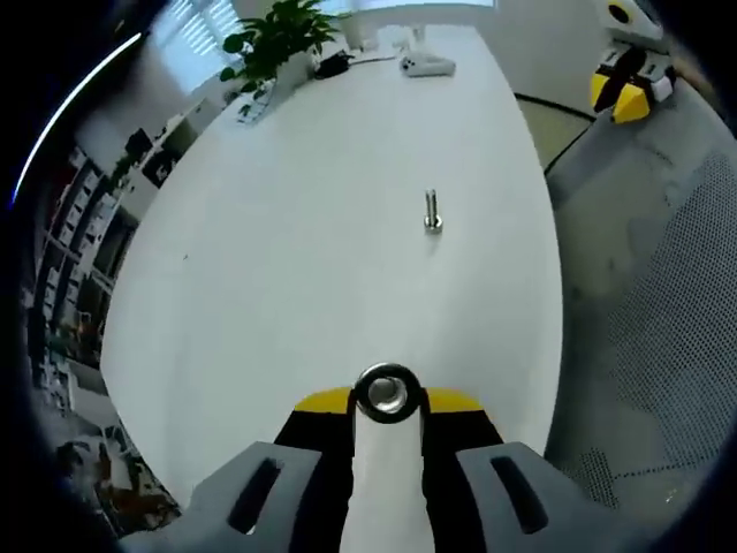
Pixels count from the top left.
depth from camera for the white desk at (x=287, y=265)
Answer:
Looks like 30cm.
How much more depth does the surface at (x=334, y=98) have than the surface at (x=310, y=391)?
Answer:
Looks like 24cm.
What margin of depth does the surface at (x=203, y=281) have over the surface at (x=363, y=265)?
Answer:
6cm more distance.
